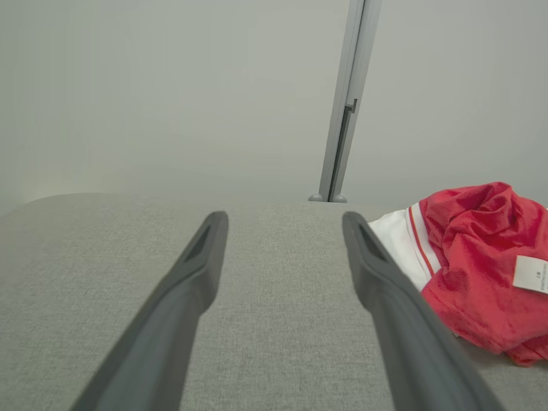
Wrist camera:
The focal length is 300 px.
<question>Work out how far the spot at (300,214) is from the camera's viewpoint. I need it in centimetres. A rough figure will do.</question>
<answer>45 cm</answer>
<question>Please tell me the depth of the spot at (124,238) as seen from the camera. I need it in centimetres. A rough figure will do.</question>
<answer>37 cm</answer>
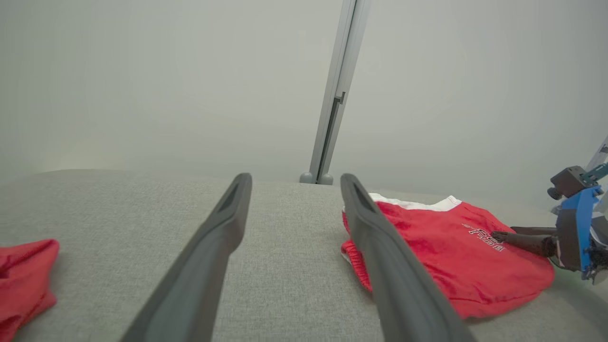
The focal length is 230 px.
<question>Work out how far the spot at (104,145) is from the camera's viewpoint. I need it in centimetres. A rough figure will do.</question>
<answer>63 cm</answer>
<question>Please tell me the depth of the spot at (373,237) as seen from the camera. I need it in centimetres. A rough figure will do.</question>
<answer>7 cm</answer>
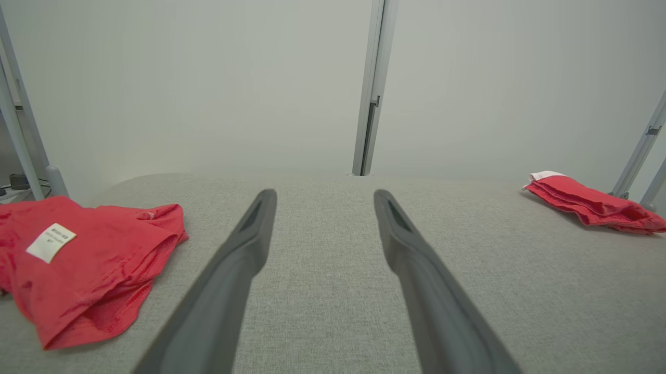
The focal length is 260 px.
<question>Work out how far the spot at (463,306) is from the camera's viewpoint. I need it in centimetres. A rough figure will do.</question>
<answer>6 cm</answer>
<question>Please tell me the depth of the spot at (105,94) as seen from the camera. I need it in centimetres. A rough figure will do.</question>
<answer>70 cm</answer>
